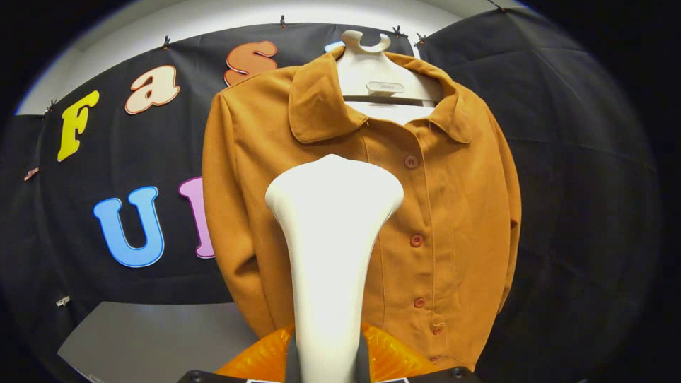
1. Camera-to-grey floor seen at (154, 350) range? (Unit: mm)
189 millimeters
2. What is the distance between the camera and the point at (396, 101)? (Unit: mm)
283 millimeters
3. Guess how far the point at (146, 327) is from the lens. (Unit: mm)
239 millimeters
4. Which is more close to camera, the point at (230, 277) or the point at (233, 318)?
the point at (230, 277)
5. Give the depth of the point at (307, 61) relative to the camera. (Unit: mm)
794 millimeters
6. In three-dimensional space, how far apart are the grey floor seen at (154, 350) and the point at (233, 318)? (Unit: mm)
173 millimeters
